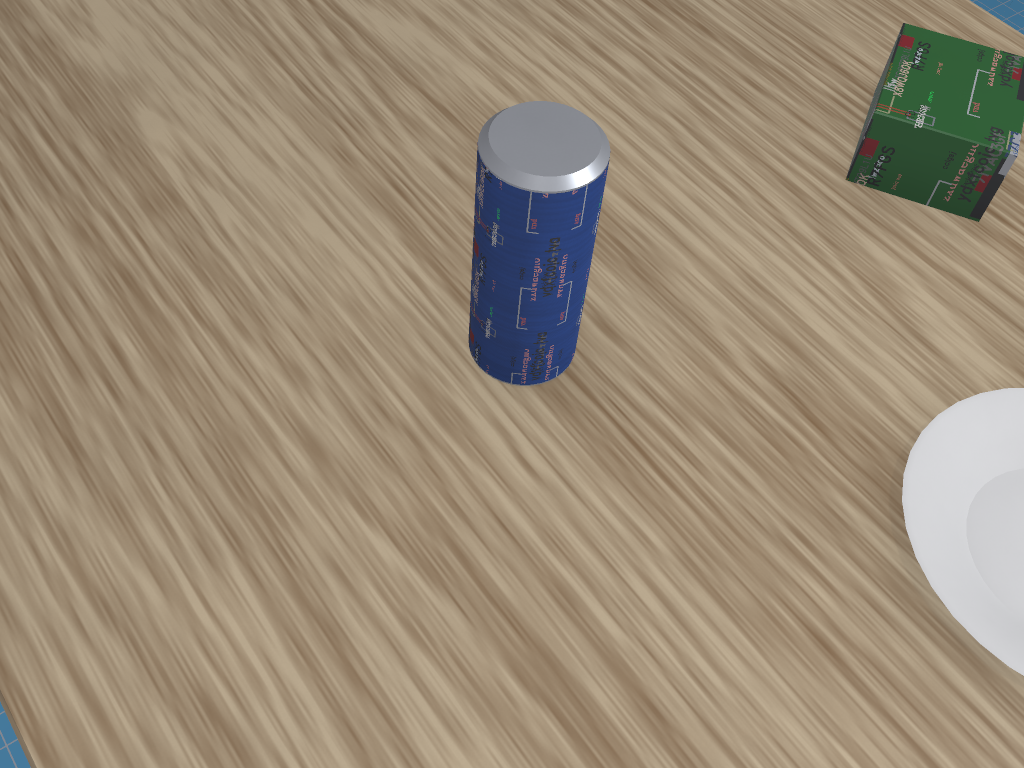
**If I drew a straight line from the box @ (942, 123) to the point at (411, 172), how long would it be, in millimetres?**
Just about 292 millimeters.

**From where this photo was taken, how far away is the point at (565, 372), in millimetres?**
Roughly 514 millimeters from the viewpoint.

**In this picture, how far from the camera is the can @ (533, 238), in millimetres?**
Depth: 422 millimeters.

**Find the difference in distance from the camera, the box @ (942, 123) versus the point at (479, 725). Give it in millimetres.**
Depth difference is 160 millimeters.

**Which would the camera see as farther away: the point at (165, 763) or the point at (411, 172)?**
The point at (411, 172) is more distant.

